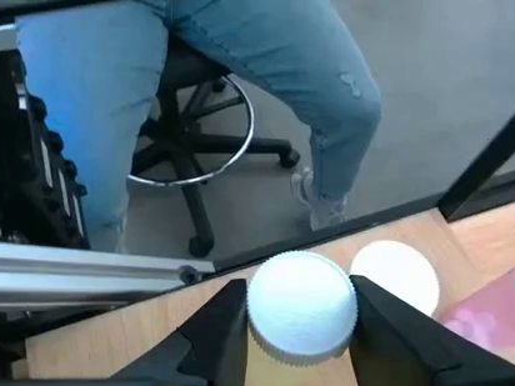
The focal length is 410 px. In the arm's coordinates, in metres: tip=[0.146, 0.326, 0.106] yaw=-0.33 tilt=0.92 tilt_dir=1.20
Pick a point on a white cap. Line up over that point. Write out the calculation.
White cap: at (303, 300)
Spot straight below the gripper: (293, 297)
Offset right in the picture ≈ 0.000 m
Offset up in the picture ≈ -0.006 m
Picture right, in the arm's axes = (cos(yaw), sin(yaw)) = (cos(-0.33), sin(-0.33)) = (0.946, -0.324)
Picture up, in the arm's axes = (-sin(yaw), cos(yaw)) = (0.324, 0.946)
Move = offset right × picture right + offset up × picture up = 0.000 × (0.946, -0.324) + (-0.006) × (0.324, 0.946) = (-0.002, -0.006) m
Target = tip + move = (0.146, 0.326) + (-0.002, -0.006) = (0.144, 0.320) m
Length of the move = √((-0.002)² + (-0.006)²) = 0.006 m
Lined up already (within 0.02 m)? 0.006 < 0.02, so yes
